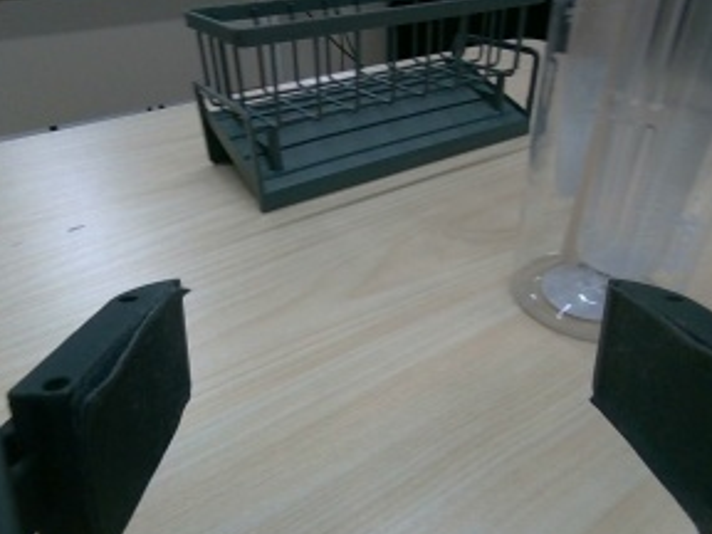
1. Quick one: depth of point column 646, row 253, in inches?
7.7 in
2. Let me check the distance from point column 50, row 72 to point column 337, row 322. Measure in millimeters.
1581 mm
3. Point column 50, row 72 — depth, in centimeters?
145.7 cm
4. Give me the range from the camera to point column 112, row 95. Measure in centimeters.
156.9 cm
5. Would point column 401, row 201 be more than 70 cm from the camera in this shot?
nope
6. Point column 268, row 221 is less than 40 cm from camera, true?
yep
